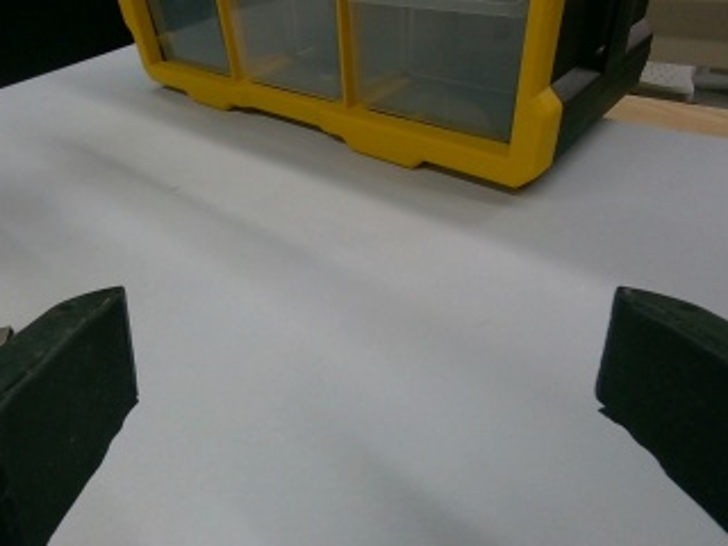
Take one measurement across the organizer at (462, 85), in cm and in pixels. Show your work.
Real span ≈ 33.4 cm
Edges: (187, 93), (624, 93)
Apparent span = 624 − 187 = 437 px
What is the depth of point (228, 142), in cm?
36.8
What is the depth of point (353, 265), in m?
0.239
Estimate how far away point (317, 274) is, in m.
0.237
